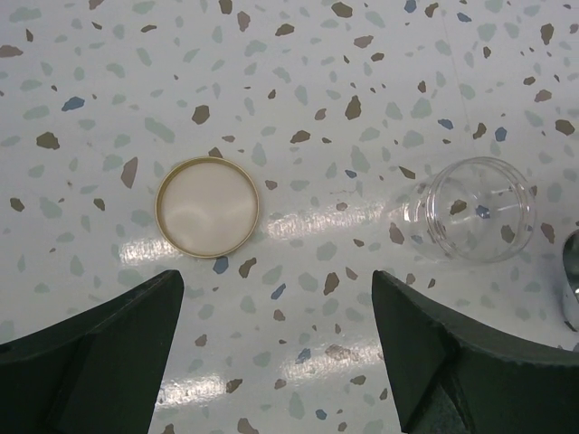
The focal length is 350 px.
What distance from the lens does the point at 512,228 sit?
0.331 meters

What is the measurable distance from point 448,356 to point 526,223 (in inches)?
12.53

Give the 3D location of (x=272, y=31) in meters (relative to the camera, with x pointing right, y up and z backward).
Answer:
(-0.021, 0.179, -0.333)

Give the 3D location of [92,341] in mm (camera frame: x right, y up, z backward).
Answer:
(-47, -28, -81)

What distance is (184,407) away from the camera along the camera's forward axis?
28.1 cm

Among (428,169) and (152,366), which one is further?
(428,169)

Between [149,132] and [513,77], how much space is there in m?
0.358

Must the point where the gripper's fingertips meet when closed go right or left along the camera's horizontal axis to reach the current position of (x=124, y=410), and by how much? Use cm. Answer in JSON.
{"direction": "left", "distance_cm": 3.9}

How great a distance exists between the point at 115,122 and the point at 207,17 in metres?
0.131

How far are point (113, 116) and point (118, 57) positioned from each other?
56 millimetres

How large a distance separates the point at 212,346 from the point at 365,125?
23.8 centimetres

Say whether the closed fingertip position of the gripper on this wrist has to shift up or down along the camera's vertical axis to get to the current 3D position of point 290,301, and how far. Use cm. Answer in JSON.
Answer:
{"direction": "down", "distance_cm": 4.5}

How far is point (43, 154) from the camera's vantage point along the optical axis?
29.7 centimetres

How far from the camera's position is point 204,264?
0.298 meters

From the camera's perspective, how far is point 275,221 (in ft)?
1.014

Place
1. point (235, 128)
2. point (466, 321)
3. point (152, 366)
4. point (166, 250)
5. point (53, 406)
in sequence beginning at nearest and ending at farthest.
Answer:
point (53, 406), point (466, 321), point (152, 366), point (166, 250), point (235, 128)

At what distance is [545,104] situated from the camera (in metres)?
0.353

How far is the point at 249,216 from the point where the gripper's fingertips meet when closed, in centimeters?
16.3

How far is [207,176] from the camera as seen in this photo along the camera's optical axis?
306 millimetres

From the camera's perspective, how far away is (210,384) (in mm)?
286

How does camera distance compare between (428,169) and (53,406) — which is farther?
(428,169)

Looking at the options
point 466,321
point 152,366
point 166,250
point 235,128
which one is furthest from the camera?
point 235,128

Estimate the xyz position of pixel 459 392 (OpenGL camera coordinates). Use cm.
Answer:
(3.4, -3.6, -7.2)

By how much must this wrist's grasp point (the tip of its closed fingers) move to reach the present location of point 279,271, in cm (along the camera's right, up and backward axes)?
(-0.6, -2.0, -15.5)

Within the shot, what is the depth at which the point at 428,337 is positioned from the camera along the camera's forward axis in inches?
3.45

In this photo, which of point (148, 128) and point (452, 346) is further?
point (148, 128)

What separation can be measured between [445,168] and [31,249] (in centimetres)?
36.9
